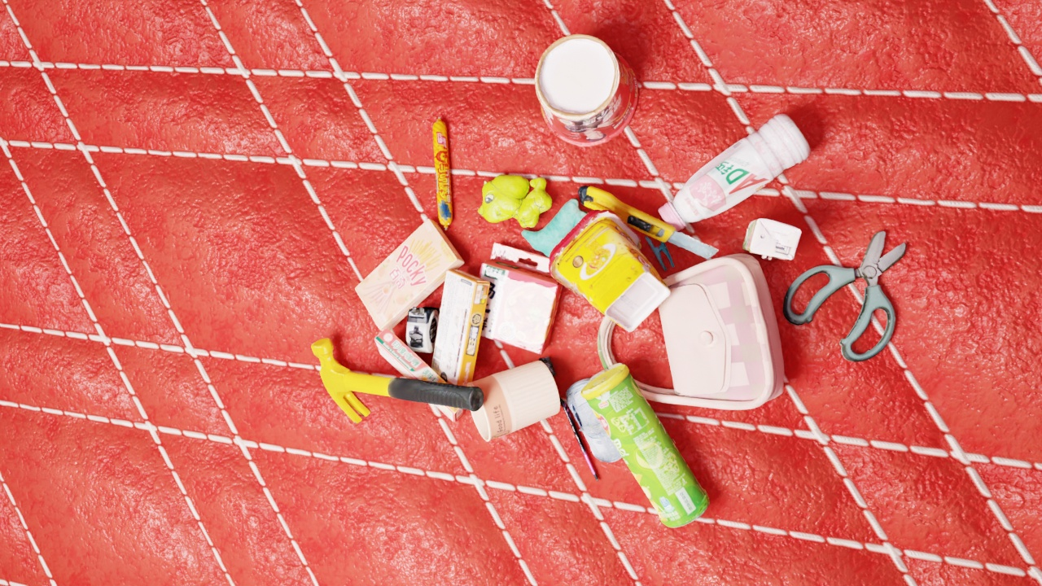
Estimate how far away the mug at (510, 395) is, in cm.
102.3
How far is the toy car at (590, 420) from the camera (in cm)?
102.8
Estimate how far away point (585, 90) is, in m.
0.931
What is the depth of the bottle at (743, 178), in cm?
96.6
